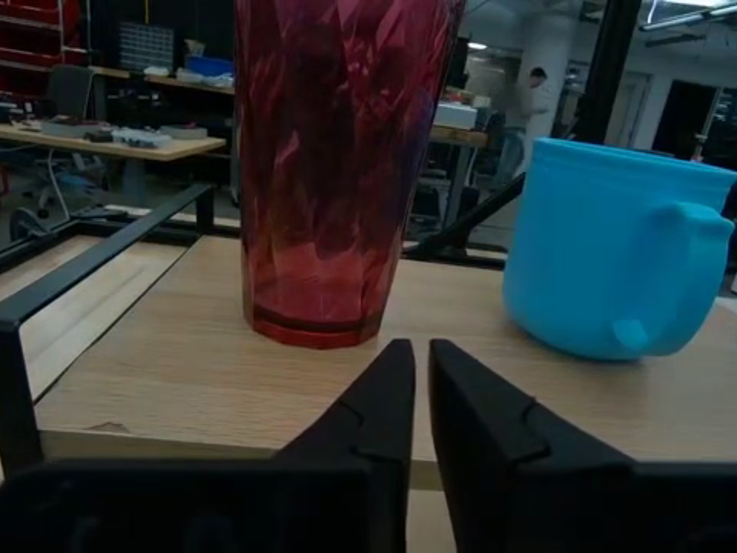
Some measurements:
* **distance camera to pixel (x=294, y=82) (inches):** 6.6
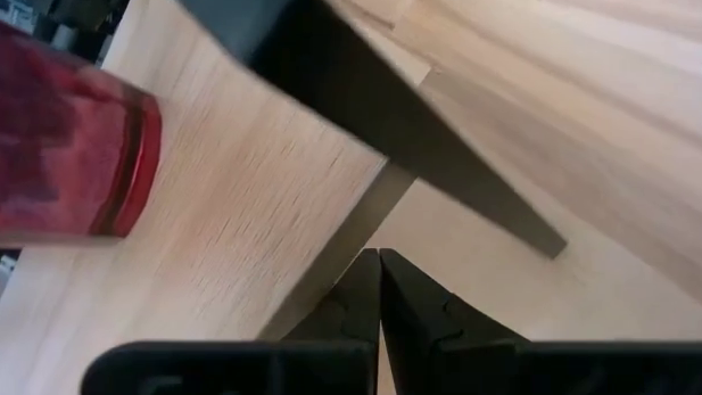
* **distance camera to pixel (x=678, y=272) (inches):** 6.0
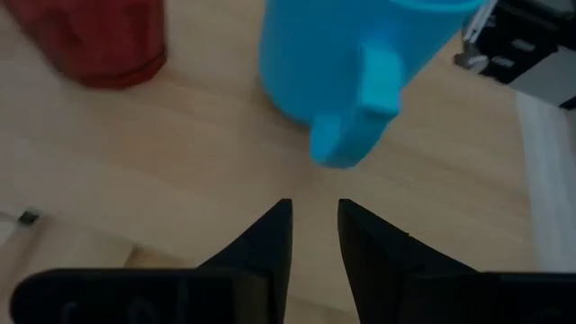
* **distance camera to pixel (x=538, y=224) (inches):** 7.1
